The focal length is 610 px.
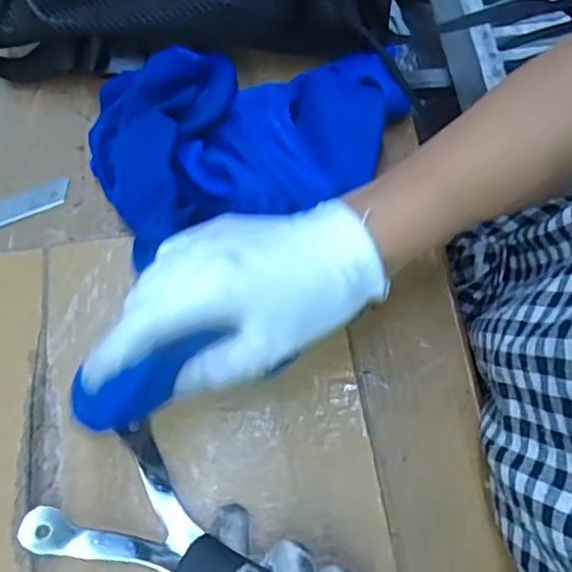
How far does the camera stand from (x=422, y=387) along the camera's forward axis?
376 millimetres

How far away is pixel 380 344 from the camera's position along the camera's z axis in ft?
1.251

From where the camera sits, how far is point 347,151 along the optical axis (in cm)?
40.1

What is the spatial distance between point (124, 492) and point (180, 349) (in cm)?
11.0

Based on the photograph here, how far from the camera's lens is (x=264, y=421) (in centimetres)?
36.8

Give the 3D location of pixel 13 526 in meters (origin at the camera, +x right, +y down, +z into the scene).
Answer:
(-0.151, 0.133, 0.338)

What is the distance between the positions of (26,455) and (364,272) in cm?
22.1

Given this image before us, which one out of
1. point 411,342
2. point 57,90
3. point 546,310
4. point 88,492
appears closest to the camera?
point 546,310

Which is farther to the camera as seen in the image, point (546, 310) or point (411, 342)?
point (411, 342)

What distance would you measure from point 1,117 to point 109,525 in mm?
292

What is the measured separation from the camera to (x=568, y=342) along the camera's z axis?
250 mm

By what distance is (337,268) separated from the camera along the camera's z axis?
0.976ft

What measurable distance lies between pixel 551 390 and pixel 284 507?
161mm

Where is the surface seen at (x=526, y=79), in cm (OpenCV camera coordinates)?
(12.4, -10.7, 31.9)

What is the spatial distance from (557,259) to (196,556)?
246 millimetres

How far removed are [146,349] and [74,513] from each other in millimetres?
121

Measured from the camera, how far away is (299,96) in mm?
405

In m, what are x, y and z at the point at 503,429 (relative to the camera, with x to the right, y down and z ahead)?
(0.107, 0.071, 0.316)

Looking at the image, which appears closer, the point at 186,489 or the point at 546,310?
the point at 546,310

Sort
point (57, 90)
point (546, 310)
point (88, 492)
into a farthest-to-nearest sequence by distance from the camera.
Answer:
point (57, 90) > point (88, 492) > point (546, 310)

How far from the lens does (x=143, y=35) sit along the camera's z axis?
0.408 meters

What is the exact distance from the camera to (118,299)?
0.390 m

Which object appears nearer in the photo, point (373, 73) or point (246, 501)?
point (246, 501)
